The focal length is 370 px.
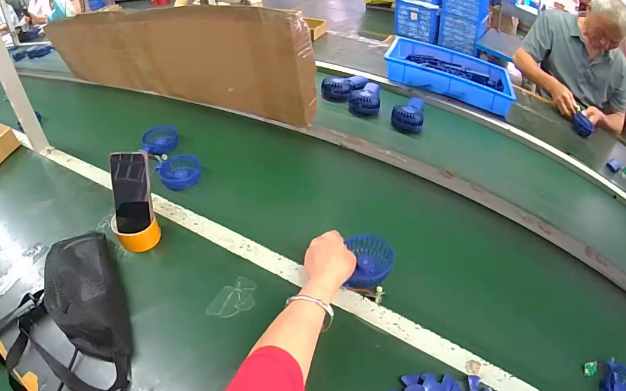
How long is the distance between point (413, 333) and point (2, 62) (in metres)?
1.037

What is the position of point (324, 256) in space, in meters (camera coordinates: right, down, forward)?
(0.017, 0.083, 0.511)

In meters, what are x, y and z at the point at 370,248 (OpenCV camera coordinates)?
(0.094, 0.082, 0.591)

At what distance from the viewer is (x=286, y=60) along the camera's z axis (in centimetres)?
72.7

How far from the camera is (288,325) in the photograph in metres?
0.383

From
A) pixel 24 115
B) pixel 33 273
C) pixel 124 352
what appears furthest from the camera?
pixel 24 115

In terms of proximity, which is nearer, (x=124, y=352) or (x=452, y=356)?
(x=124, y=352)

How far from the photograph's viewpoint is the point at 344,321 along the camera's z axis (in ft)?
1.716

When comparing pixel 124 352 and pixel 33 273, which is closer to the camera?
pixel 124 352

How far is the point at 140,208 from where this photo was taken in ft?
1.891

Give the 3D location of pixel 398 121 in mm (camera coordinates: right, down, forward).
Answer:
(225, -189, 916)

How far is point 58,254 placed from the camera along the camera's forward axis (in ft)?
1.559

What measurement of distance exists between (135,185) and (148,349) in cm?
27.8

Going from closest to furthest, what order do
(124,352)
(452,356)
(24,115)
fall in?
(124,352) < (452,356) < (24,115)

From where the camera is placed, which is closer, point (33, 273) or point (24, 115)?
point (33, 273)

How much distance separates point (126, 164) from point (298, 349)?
0.433 m

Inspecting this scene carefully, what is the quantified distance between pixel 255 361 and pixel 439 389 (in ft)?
0.900

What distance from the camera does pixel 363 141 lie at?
0.861 m

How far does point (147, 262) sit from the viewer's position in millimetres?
582

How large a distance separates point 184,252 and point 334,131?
474 millimetres

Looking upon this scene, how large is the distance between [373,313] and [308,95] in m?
0.490

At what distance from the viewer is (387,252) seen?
23.20 inches

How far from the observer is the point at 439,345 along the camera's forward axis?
19.46 inches
